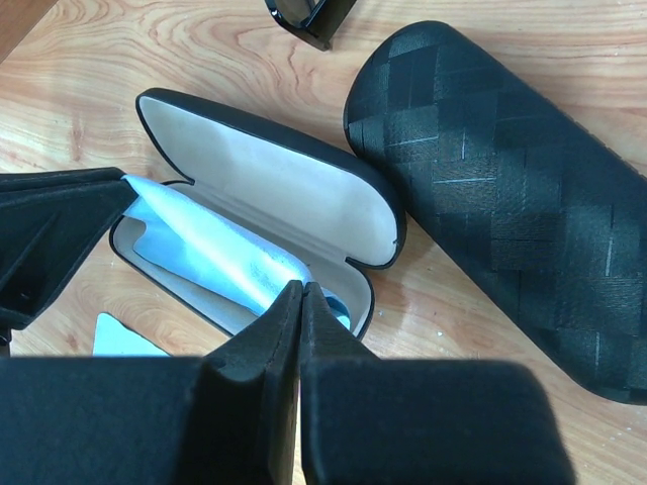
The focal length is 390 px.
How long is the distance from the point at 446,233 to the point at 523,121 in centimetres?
4.5

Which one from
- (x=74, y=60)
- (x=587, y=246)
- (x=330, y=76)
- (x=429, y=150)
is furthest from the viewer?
(x=74, y=60)

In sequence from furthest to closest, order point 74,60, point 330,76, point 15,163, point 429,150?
point 15,163
point 74,60
point 330,76
point 429,150

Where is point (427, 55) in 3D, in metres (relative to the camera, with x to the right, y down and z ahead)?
(0.038, -0.067, 0.141)

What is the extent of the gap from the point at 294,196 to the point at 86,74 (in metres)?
0.226

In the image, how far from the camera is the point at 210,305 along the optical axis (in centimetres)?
19.1

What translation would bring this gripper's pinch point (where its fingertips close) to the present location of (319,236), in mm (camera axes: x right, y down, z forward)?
(6, -21, 49)

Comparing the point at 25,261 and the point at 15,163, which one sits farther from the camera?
the point at 15,163

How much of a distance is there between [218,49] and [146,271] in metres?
0.137

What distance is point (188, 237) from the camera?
18.2 cm

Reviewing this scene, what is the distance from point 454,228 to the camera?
142 mm

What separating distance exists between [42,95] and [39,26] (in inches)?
2.15

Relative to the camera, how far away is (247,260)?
6.53 inches

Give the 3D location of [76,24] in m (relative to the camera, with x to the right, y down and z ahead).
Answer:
(-0.187, -0.165, 0.298)

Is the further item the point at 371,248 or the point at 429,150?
the point at 371,248

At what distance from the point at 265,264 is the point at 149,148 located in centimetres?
16.1

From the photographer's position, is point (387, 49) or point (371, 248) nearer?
point (387, 49)

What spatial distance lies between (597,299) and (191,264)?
0.568 ft

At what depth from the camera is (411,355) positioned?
0.623ft

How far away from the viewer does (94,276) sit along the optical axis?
0.313 meters

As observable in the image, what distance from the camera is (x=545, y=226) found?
0.125 m

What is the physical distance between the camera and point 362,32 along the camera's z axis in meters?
0.189

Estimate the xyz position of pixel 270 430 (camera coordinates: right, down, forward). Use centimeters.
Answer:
(-0.7, 2.7, 5.6)

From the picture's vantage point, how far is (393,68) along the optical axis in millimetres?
148

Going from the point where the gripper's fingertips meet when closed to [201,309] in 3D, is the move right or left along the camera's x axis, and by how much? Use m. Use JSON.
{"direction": "left", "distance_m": 0.051}

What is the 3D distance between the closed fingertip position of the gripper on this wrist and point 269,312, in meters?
0.041

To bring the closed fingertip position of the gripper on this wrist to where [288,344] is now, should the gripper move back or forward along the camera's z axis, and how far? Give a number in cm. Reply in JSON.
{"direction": "back", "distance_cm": 6.2}
